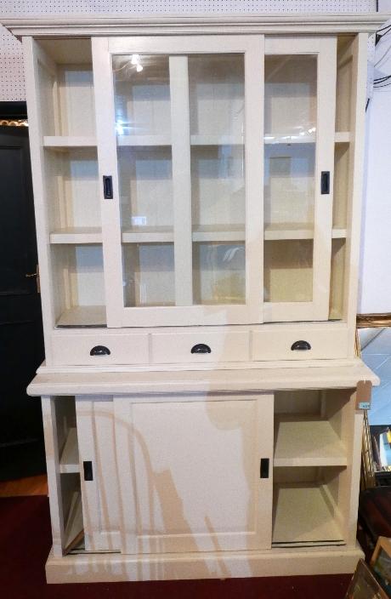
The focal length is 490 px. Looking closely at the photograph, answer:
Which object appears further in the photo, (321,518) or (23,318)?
(23,318)

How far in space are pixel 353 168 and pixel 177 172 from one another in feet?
2.27

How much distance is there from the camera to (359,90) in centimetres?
184

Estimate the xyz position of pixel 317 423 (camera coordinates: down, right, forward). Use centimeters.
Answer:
(59, 59, 234)

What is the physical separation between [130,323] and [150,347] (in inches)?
5.1

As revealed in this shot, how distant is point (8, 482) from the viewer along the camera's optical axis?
2.82m

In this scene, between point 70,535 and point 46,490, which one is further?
point 46,490

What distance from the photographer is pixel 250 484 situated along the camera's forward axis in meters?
2.03

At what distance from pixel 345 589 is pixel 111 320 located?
147 cm

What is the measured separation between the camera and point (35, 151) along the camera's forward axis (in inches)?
72.8

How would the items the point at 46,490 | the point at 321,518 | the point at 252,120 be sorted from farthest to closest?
the point at 46,490 → the point at 321,518 → the point at 252,120

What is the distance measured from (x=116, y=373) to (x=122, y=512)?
0.59 metres

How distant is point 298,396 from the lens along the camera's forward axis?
2467 mm

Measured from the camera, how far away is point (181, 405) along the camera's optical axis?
1.96 metres

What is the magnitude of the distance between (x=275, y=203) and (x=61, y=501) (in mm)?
1553

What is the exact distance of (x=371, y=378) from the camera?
193cm

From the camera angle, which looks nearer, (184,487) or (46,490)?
(184,487)

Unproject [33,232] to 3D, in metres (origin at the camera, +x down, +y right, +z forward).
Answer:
(-0.37, -0.90, 2.72)

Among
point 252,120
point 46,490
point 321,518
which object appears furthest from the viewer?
point 46,490

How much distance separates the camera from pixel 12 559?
2.19 m

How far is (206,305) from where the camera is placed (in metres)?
2.03

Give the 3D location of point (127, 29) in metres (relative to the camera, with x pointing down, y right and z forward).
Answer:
(-0.98, -0.25, 1.78)

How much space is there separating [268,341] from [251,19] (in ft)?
3.99
